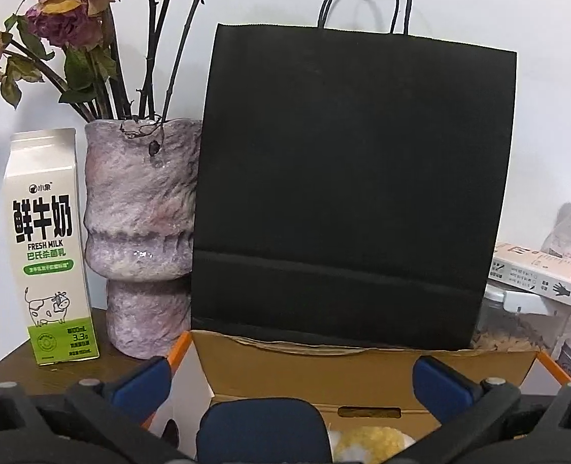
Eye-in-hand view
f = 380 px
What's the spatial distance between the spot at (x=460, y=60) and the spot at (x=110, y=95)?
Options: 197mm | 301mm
301mm
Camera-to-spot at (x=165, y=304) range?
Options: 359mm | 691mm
359mm
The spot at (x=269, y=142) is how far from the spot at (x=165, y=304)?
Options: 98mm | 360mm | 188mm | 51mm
188mm
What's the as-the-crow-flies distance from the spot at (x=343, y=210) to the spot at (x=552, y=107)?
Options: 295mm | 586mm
295mm
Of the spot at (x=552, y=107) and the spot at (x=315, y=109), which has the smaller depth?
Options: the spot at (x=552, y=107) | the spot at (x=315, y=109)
the spot at (x=315, y=109)
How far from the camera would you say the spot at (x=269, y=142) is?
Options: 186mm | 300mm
300mm
